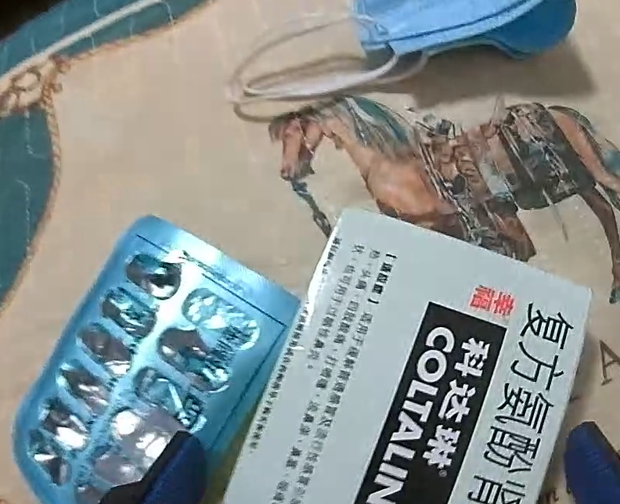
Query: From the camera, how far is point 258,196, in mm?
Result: 156 mm
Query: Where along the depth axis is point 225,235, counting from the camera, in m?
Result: 0.152 m
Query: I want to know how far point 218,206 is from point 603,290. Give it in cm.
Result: 12.5 cm
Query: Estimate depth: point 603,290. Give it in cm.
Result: 12.6 cm
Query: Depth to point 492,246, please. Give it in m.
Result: 0.138 m
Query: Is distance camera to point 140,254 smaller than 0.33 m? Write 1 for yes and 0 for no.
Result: 1
